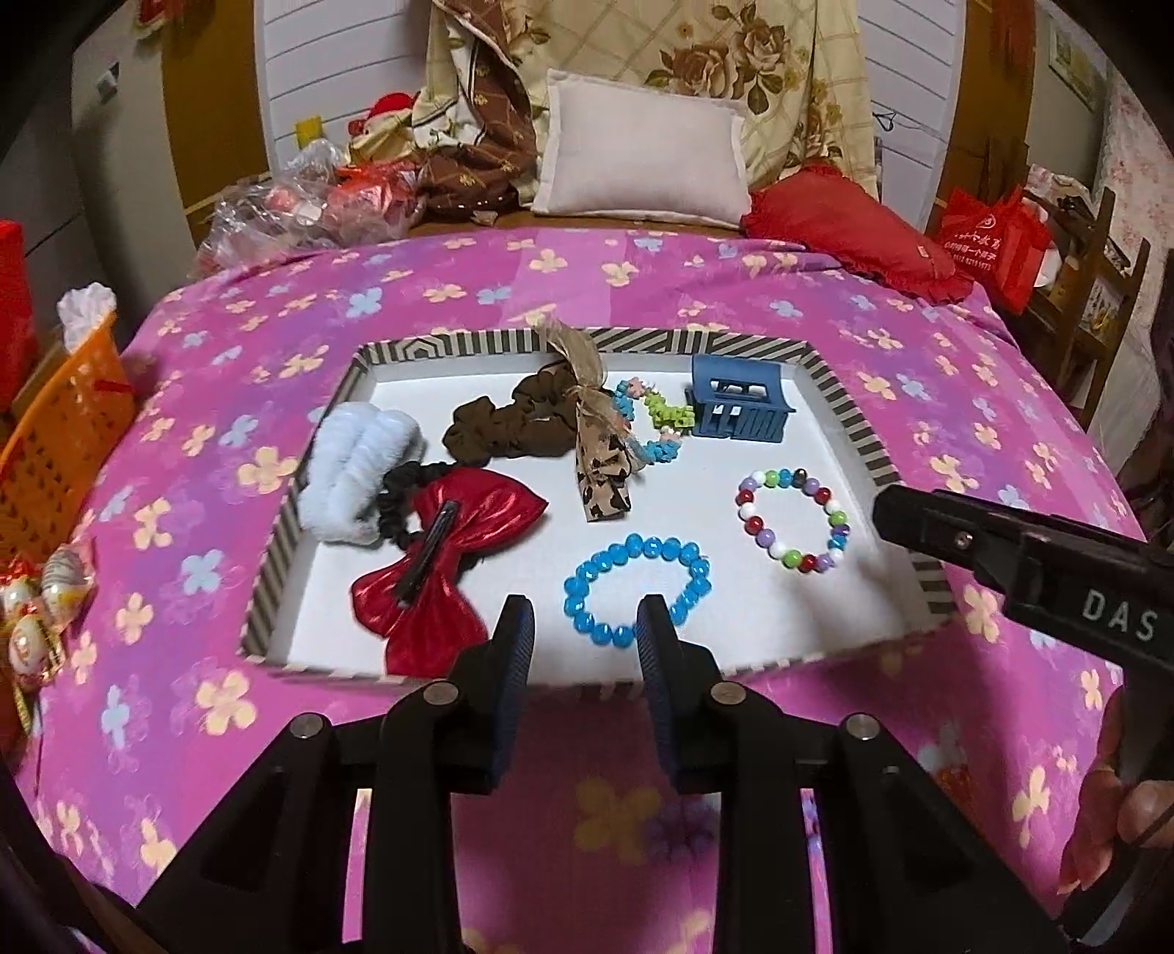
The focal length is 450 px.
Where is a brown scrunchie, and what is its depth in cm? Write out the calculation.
Location: (536, 425)
Endpoints: (453, 457), (574, 401)
Apparent size = sqrt((574 - 453)**2 + (457 - 401)**2) = 133 px
Actual size ~ 7.5 cm
Distance = focal length * actual size / apparent size = 450 * 7.5 / 133 = 25.4 cm
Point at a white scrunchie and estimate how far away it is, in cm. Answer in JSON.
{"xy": [360, 442], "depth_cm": 21.4}
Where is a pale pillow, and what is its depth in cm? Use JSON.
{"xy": [625, 150], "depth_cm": 63.6}
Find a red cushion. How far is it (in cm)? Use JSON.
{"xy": [821, 210], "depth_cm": 56.7}
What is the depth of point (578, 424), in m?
0.231
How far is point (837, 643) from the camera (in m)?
0.188
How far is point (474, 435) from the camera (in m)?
0.247
